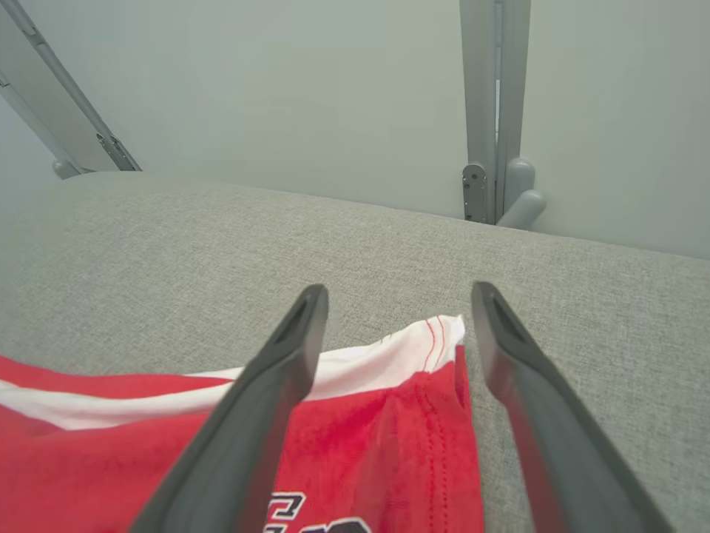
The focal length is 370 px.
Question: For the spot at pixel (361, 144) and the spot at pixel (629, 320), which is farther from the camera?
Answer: The spot at pixel (361, 144).

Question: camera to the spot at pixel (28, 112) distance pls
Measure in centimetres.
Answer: Around 89.8 cm.

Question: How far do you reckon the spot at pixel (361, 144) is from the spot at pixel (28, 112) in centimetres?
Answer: Around 85.9 cm.

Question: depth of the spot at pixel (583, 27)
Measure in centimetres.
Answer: Around 34.2 cm.

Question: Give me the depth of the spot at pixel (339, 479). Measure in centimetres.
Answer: Around 14.1 cm.

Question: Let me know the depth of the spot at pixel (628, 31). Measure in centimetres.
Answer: Around 32.5 cm.

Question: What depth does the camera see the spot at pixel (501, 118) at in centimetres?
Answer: Around 45.5 cm.

